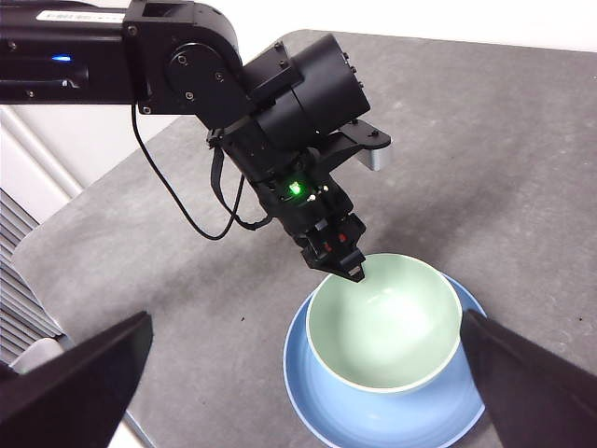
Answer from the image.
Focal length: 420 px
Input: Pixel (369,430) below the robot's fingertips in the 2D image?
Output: yes
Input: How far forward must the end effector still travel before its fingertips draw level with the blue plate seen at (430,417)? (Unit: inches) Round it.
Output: 7 in
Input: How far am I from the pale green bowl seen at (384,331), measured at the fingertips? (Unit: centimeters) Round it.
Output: 30 cm
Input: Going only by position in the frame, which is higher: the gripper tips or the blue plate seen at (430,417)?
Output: the gripper tips
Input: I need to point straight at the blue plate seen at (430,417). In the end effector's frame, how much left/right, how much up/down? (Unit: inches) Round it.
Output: 4 in to the right, then 9 in down
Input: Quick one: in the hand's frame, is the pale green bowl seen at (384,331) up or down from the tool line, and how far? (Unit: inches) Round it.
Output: 7 in down
